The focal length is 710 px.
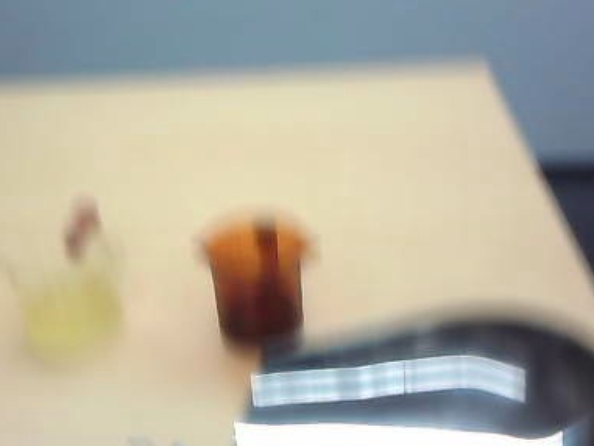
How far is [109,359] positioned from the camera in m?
0.437

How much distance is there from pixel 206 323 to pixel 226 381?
5.8 centimetres

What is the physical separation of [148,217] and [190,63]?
117.6 cm

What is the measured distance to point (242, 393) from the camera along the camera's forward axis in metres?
0.407

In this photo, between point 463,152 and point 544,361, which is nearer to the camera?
point 544,361

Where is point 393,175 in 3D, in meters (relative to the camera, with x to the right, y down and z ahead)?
(0.085, -0.043, 0.641)

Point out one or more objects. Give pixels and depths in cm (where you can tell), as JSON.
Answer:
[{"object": "amber-red cup", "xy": [258, 275], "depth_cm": 41.7}, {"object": "pale yellow cup", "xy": [70, 290]}, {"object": "shiny metal scoop", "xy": [429, 423], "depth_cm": 36.3}]

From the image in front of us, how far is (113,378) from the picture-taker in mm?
422

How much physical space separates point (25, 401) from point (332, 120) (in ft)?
1.506

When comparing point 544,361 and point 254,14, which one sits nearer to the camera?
point 544,361

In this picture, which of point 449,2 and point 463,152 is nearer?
point 463,152

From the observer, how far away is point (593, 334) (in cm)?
44.2

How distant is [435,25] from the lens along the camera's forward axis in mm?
1698

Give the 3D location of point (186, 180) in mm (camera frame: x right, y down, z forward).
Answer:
(-103, -40, 656)

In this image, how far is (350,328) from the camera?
455 millimetres

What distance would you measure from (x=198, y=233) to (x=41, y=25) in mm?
1286

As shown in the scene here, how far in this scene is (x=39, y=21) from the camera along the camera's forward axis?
1.632 meters

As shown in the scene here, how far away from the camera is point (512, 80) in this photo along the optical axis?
1.793m
